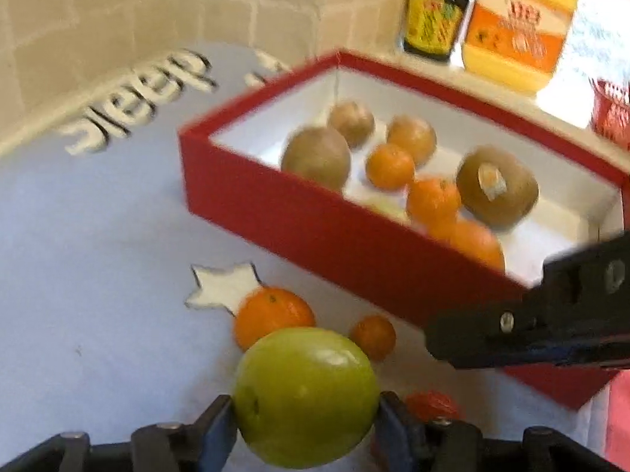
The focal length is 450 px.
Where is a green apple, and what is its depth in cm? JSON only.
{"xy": [307, 396], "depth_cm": 12.9}
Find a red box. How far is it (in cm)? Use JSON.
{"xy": [303, 228], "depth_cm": 26.2}
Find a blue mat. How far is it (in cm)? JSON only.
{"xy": [4, 333], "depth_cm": 22.3}
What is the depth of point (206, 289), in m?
0.266
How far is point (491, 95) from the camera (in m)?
0.549
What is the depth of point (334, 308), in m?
0.268
